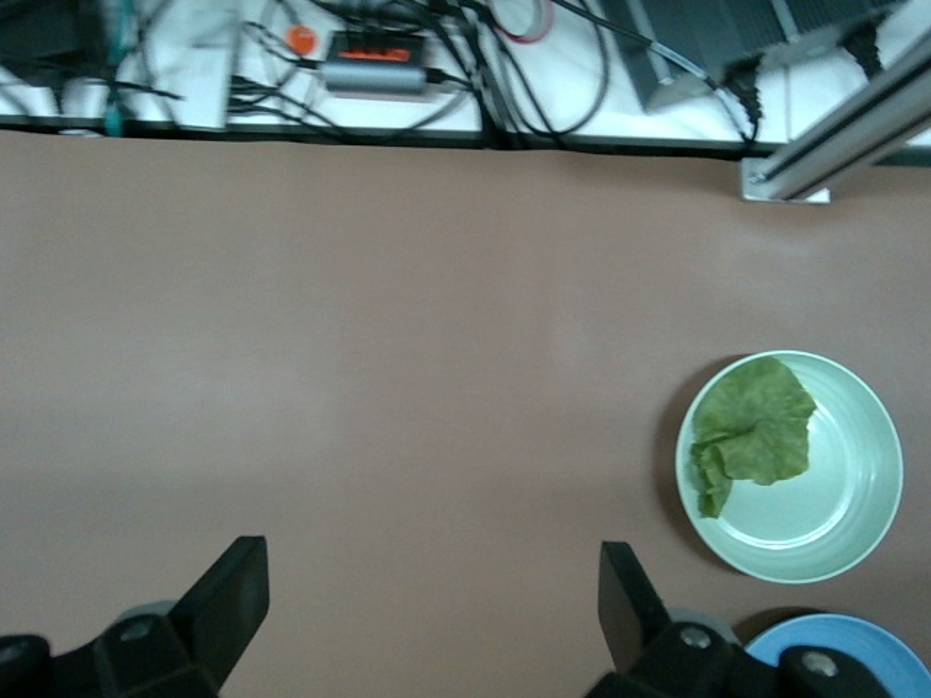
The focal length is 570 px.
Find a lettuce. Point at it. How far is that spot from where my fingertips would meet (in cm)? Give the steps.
Where the fingertips would meet: at (434, 568), depth ≈ 16.4 cm
Lettuce: at (751, 418), depth ≈ 49.2 cm
Ahead = object depth - fingertip depth = 49.2 - 16.4 = 32.8 cm
Right of the fingertips ≈ 25.7 cm
Down from the fingertips ≈ -0.7 cm
Straight-line distance = √(ahead² + right² + down²) = √(32.8² + 25.7² + (-0.7)²) = 41.7 cm
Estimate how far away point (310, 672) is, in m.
0.477
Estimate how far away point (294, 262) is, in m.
0.510
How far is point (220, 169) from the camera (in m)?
0.515
